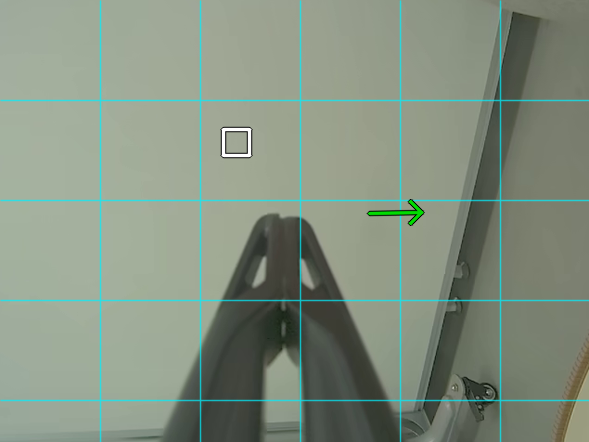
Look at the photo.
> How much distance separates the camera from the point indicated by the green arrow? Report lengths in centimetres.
84.4
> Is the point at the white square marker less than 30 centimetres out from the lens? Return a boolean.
False
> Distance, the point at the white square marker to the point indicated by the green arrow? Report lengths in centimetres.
36.1
